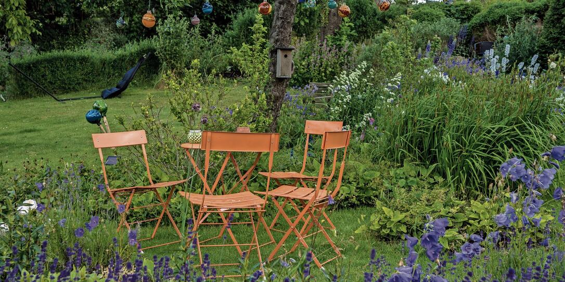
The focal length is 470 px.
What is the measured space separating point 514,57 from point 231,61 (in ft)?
21.9

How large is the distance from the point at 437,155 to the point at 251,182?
6.27ft

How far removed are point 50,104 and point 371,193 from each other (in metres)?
8.72

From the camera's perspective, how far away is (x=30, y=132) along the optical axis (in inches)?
321

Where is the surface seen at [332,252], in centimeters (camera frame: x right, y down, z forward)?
(39, 87, 369)

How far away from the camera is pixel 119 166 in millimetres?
4918

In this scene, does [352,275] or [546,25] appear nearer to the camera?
[352,275]

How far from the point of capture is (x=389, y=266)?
288 cm

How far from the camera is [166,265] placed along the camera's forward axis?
7.04 feet

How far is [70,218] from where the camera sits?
289 cm

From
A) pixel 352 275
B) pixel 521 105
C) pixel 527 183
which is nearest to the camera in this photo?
pixel 527 183

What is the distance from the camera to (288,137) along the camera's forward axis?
5938 millimetres

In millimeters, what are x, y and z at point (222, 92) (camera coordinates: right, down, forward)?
(-605, -487, 4773)

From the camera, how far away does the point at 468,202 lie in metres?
4.35

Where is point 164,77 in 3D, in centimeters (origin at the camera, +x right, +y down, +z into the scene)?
(-115, -62, 462)

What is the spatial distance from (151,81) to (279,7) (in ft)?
27.4

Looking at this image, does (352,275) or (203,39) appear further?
(203,39)

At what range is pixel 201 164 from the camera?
4.84 metres

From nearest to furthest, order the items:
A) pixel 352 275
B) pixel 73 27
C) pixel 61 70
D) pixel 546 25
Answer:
pixel 352 275 → pixel 546 25 → pixel 61 70 → pixel 73 27

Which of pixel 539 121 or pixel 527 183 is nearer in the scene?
pixel 527 183

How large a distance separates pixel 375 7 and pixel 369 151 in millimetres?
16757

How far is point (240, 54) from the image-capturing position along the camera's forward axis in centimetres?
538

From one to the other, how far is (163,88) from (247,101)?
8012 mm
